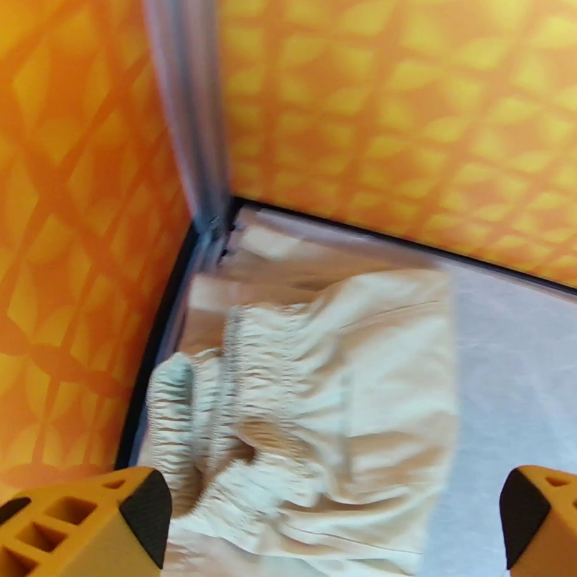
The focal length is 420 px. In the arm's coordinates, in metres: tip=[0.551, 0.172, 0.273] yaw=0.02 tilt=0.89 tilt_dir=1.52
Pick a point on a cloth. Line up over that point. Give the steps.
Cloth: at (303, 411)
Going straight down, the gripper lands at: (277, 456)
Error right in the image ≈ 0.021 m
Error up in the image ≈ 0.036 m
Image right, in the arm's axes = (cos(yaw), sin(yaw)) = (cos(0.02), sin(0.02)) = (1.000, 0.020)
Image up, in the arm's axes = (-sin(yaw), cos(yaw)) = (-0.020, 1.000)
Move = error right × image right + error up × image up = 0.021 × (1.000, 0.020) + 0.036 × (-0.020, 1.000) = (0.020, 0.036) m
New position = tip + move = (0.551, 0.172) + (0.020, 0.036) = (0.571, 0.208) m
Length of the move = √(0.020² + 0.036²) = 0.041 m
Lined up to begin with (within 0.02 m)? 0.041 ≥ 0.02, so no
